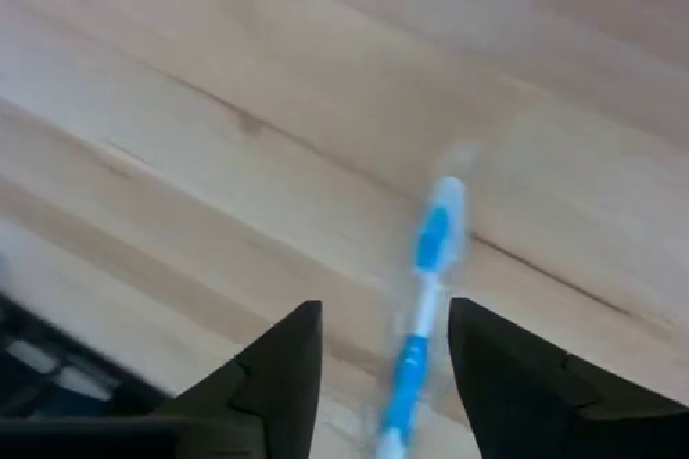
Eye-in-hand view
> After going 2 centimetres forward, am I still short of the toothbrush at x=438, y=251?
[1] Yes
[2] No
[1]
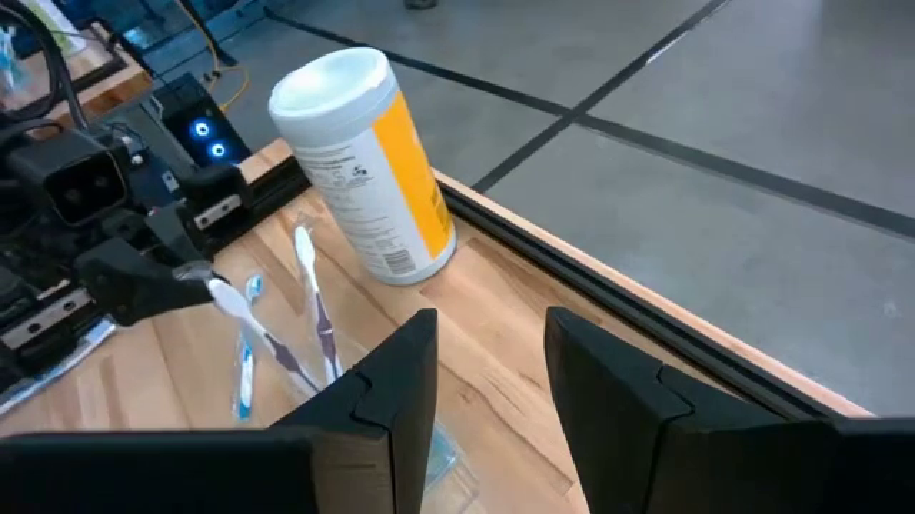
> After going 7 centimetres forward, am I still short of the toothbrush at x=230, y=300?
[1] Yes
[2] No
[1]
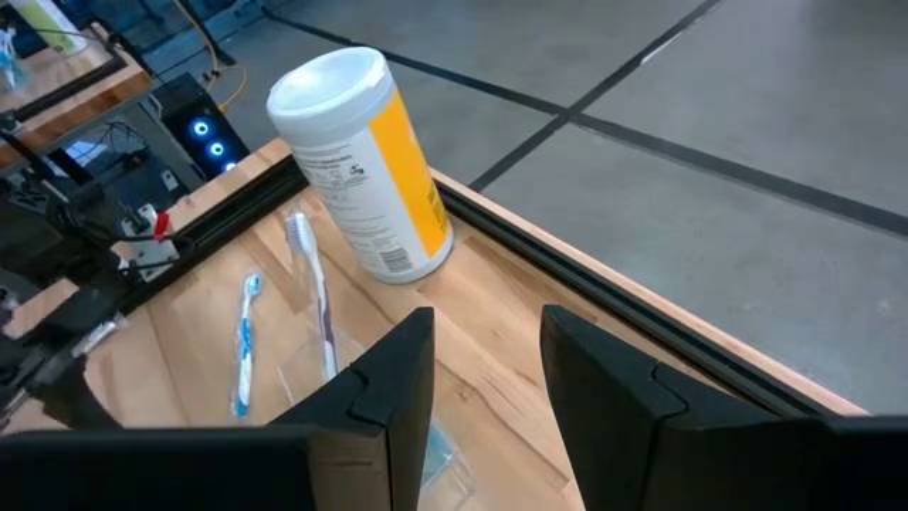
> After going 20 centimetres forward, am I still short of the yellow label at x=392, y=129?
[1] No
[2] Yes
[2]
